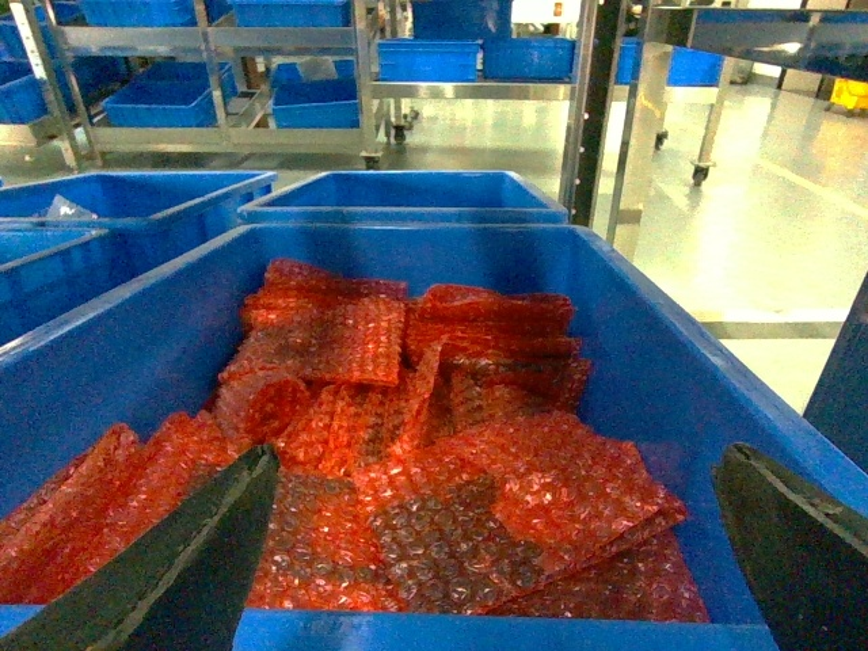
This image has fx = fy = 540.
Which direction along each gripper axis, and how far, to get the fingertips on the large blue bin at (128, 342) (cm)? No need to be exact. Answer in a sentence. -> Move 21cm left, 10cm down and 21cm forward.
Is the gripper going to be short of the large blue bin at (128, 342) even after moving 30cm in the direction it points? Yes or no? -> no
